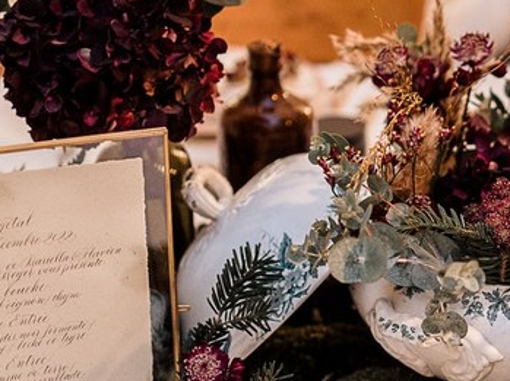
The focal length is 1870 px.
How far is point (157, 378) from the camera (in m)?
1.177
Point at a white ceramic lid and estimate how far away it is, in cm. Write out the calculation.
Location: (268, 226)
Opposite edges: (184, 336), (314, 164)
Apparent size = √((314 - 184)² + (336 - 164)²) = 216 px
True size ≈ 14.2 cm
Distance from the camera = focal length · true size / apparent size = 1870 · 14.2 / 216 = 122.9 cm
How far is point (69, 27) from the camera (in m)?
1.194
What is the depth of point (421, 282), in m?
1.123
